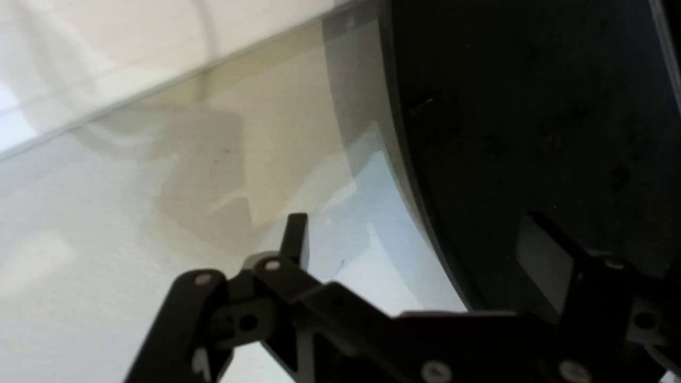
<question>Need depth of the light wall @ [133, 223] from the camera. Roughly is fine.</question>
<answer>8 in</answer>
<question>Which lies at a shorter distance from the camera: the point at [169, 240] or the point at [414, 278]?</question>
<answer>The point at [169, 240]</answer>
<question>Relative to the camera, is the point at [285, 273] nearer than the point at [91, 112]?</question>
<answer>Yes</answer>
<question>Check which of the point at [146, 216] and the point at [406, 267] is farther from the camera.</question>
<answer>The point at [406, 267]</answer>
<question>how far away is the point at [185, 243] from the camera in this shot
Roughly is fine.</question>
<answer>8 in</answer>
